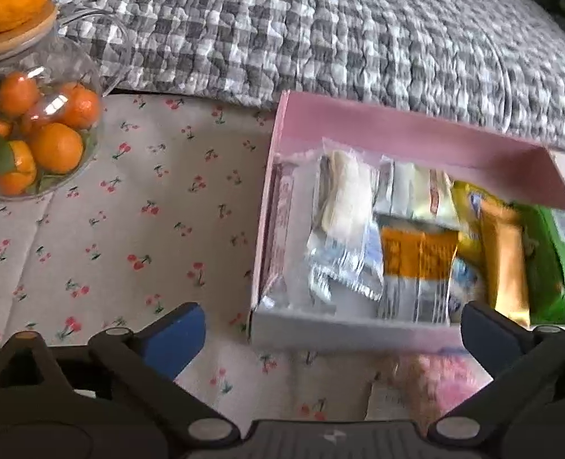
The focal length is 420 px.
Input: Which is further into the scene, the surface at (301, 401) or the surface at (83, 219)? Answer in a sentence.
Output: That's the surface at (83, 219).
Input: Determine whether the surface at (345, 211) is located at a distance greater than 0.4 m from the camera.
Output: No
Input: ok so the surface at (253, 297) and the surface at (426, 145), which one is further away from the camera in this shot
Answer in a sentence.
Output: My answer is the surface at (426, 145).
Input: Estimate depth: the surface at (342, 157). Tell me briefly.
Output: Somewhere near 0.29 m.
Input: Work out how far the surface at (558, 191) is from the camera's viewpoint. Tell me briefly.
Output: Roughly 0.30 m.
